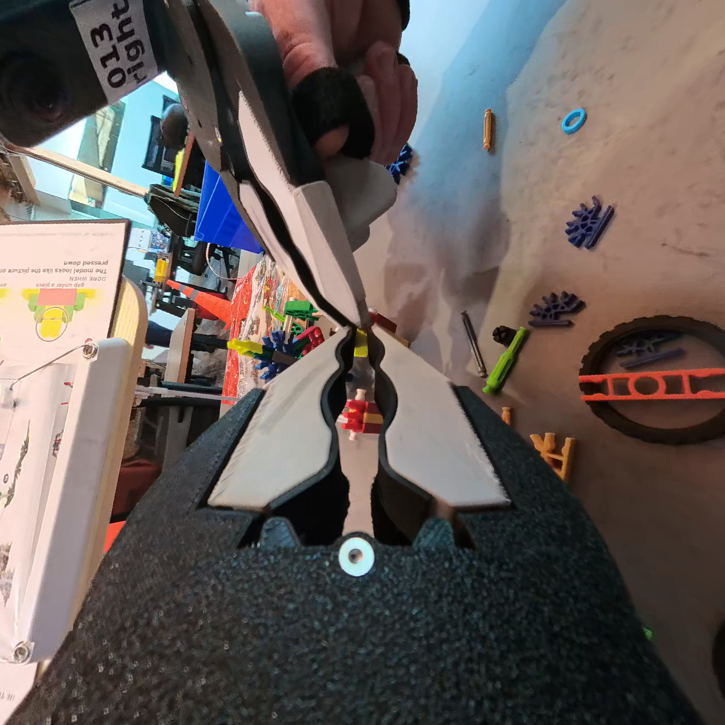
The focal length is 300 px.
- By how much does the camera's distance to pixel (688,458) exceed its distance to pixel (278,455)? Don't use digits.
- Twenty-eight millimetres.
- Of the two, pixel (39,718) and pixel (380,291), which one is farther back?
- Pixel (380,291).
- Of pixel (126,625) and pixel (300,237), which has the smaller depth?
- Pixel (126,625).
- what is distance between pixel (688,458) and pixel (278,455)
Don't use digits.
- One hundred thirty-three millimetres.
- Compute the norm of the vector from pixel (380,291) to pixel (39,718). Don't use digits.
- Two hundred forty millimetres.
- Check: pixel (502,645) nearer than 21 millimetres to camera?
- No.
